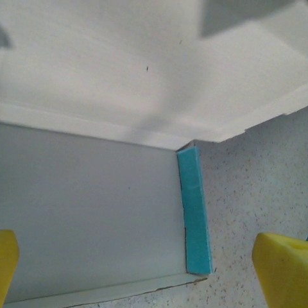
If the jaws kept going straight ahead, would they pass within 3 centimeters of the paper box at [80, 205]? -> no
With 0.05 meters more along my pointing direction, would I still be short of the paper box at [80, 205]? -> yes
